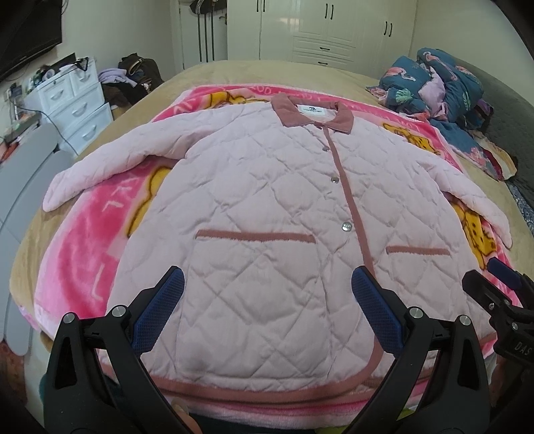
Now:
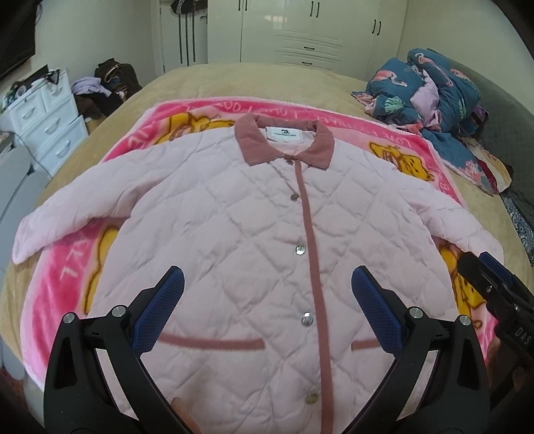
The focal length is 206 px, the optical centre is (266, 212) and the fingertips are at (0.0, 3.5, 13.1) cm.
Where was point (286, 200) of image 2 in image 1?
[319, 150]
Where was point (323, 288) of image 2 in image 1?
[356, 206]
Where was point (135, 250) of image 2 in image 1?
[194, 175]
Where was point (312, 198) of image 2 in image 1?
[340, 150]
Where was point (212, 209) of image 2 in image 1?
[260, 151]
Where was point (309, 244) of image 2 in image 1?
[341, 177]
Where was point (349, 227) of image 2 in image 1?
[371, 170]
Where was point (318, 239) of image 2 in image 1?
[348, 174]
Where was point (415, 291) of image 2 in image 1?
[431, 219]
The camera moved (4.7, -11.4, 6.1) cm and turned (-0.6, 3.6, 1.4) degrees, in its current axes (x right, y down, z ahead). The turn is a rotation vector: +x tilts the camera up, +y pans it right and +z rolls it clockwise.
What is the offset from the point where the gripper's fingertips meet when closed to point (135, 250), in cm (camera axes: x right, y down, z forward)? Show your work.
In image 1: (194, 175)
Lens distortion: too large to triangulate
Estimated depth: about 24.4 cm
Right of the camera: about -18.5 cm
Down from the camera: about 5.4 cm
Offset = (right, down, depth) - fingertips = (-18.5, 5.4, 24.4) - (0.0, 3.5, 13.1) = (-18.5, 1.9, 11.3) cm
Between the fingers? no
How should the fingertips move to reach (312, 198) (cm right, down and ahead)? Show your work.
In image 1: (340, 150)
Lens distortion: too large to triangulate
Estimated depth: about 35.1 cm
Right of the camera: about 8.0 cm
Down from the camera: about -2.5 cm
Offset = (right, down, depth) - fingertips = (8.0, -2.5, 35.1) - (0.0, 3.5, 13.1) = (8.0, -6.0, 22.0) cm
Between the fingers? no
